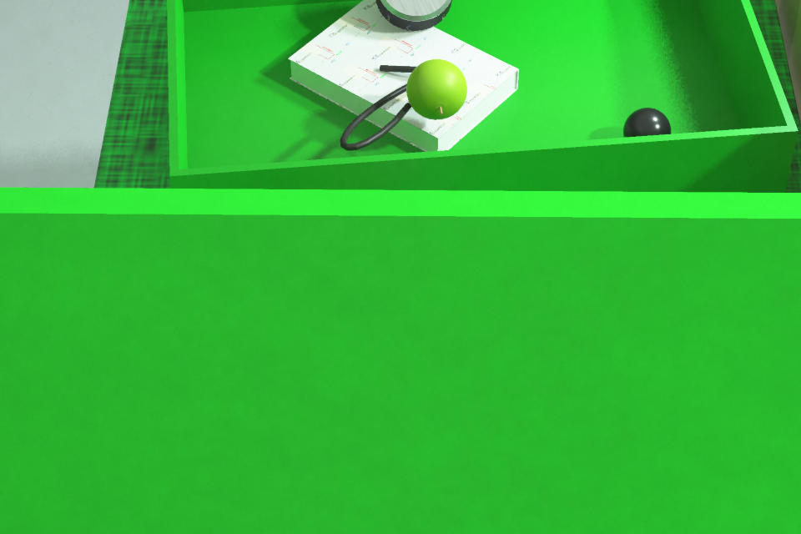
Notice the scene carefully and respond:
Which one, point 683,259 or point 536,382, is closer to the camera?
point 683,259

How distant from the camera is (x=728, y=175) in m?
1.742

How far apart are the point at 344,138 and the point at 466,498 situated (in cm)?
67.7

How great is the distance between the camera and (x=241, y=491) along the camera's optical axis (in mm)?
1151

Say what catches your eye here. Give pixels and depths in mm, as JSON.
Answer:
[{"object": "book", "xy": [378, 42], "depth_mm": 1937}]

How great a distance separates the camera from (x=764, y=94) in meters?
1.783

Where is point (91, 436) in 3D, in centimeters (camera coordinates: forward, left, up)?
(111.2, 19.3, -10.6)

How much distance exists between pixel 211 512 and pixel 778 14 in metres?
1.149

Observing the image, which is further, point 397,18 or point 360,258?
point 397,18

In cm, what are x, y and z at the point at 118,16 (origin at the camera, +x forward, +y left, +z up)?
(312.9, 49.6, 44.0)

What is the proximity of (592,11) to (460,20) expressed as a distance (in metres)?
0.151

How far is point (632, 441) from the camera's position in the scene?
1.108 meters

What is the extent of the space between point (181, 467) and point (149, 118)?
0.830 meters

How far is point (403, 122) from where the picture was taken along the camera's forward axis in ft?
6.091

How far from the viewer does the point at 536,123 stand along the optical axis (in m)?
1.890

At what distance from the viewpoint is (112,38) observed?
3.086m

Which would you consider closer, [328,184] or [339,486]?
[339,486]

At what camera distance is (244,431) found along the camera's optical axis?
1106 mm
